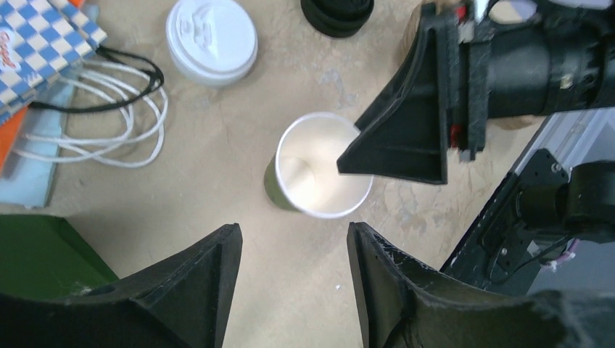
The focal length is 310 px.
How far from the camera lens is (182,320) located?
0.268 feet

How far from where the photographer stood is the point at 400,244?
0.399 metres

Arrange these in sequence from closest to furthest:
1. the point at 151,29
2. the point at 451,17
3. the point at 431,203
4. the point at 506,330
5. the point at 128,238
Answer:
the point at 506,330
the point at 451,17
the point at 128,238
the point at 151,29
the point at 431,203

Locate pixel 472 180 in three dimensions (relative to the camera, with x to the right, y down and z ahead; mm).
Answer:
(231, 6, 446)

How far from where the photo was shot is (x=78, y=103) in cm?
30.4

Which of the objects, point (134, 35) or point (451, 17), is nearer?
point (451, 17)

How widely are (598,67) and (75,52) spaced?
38.3cm

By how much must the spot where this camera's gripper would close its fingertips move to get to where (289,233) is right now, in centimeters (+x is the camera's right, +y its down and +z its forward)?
(-1.8, 4.0, 20.8)

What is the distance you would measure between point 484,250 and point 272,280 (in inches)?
11.76

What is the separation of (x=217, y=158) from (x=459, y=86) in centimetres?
25.0

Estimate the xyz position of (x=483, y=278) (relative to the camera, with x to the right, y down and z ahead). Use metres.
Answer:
(0.236, 0.139, 0.426)

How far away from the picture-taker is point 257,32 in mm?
371

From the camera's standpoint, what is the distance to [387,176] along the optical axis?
0.226m

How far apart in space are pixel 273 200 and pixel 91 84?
21.6 cm

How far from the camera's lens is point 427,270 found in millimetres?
88

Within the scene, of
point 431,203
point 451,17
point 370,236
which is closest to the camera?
point 370,236

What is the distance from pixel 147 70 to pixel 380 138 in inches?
10.11

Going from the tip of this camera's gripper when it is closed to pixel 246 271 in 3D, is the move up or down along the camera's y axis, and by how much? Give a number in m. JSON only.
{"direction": "down", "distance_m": 0.078}

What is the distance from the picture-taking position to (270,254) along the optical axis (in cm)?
34.7

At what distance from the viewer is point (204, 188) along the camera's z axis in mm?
333

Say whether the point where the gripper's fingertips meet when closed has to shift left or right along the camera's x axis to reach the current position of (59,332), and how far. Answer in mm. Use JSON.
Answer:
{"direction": "left", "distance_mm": 30}

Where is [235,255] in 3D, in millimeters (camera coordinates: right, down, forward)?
(-34, 35, 137)

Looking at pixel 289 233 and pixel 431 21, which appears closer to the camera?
pixel 431 21

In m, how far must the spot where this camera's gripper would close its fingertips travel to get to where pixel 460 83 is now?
0.128

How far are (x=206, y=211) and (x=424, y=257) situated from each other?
28.0cm

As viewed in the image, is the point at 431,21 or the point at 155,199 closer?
the point at 431,21

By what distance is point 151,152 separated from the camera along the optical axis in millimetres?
320
